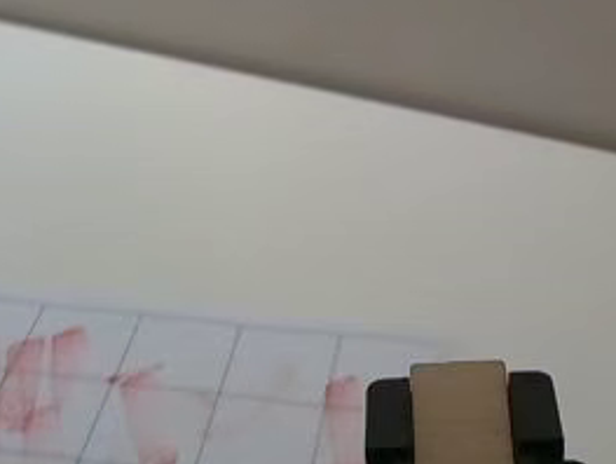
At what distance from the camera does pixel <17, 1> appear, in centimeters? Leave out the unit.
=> 51.3
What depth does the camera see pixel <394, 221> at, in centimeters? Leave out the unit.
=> 39.7
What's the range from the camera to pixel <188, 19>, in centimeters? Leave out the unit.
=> 47.8
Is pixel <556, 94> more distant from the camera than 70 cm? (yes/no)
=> no
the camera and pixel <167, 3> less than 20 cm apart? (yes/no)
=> no
